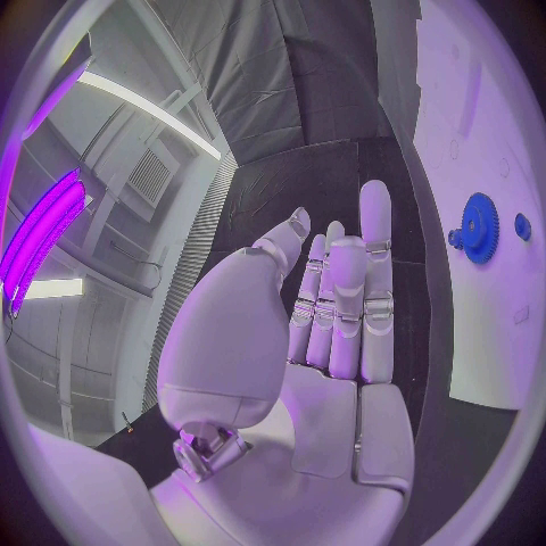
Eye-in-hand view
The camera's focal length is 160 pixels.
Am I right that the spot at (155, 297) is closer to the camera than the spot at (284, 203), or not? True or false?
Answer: False.
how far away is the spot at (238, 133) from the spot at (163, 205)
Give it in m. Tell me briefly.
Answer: About 1.79 meters, straight-line.
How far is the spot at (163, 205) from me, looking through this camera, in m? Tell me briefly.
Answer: About 2.04 meters from the camera.
